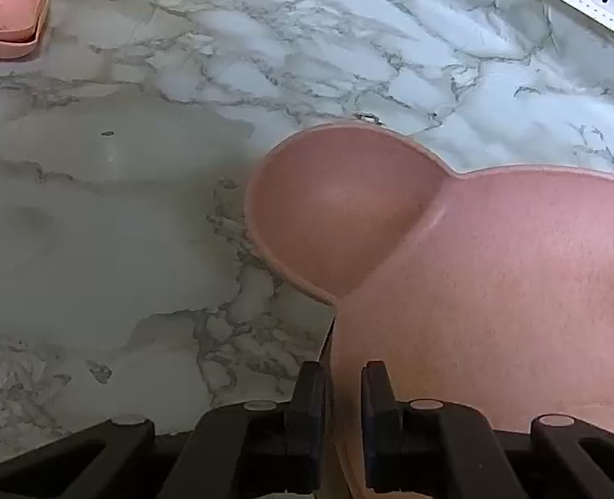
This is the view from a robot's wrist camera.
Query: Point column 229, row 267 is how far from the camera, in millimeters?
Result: Approximately 248 mm.
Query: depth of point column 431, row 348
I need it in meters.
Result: Approximately 0.187 m.
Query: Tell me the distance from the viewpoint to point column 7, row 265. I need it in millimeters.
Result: Approximately 237 mm.
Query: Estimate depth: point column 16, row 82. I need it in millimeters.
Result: Approximately 310 mm.
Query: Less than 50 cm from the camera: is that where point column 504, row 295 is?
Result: Yes.
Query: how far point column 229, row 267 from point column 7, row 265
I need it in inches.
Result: Approximately 3.9 in.
